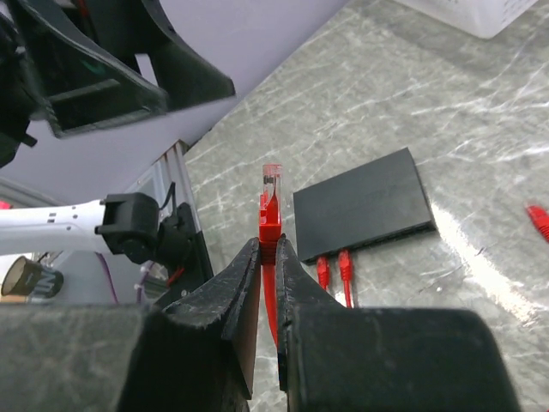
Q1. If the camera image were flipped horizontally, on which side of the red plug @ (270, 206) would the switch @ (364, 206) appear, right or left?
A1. Left

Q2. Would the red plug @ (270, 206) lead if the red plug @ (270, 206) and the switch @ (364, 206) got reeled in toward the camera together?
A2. Yes

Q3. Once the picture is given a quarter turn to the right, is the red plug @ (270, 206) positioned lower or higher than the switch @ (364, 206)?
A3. Higher

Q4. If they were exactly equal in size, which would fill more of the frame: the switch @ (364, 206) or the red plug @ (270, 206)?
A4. The red plug

